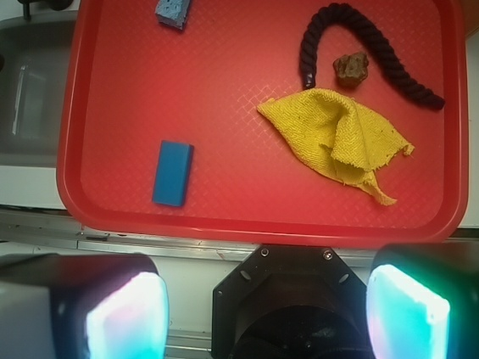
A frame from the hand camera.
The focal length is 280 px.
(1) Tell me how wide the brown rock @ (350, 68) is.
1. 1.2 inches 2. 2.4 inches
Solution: 1
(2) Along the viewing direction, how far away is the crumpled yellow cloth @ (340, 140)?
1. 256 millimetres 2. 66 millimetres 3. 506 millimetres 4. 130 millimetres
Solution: 1
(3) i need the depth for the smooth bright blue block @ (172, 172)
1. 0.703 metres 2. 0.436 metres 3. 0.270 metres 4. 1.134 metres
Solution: 3
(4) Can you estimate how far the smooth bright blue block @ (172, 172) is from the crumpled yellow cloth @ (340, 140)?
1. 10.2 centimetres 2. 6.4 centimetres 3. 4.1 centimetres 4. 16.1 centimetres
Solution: 4
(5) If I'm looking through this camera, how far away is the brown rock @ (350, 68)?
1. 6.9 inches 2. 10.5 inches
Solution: 2
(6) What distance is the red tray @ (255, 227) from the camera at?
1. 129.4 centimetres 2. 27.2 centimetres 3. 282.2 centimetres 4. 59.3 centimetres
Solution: 2
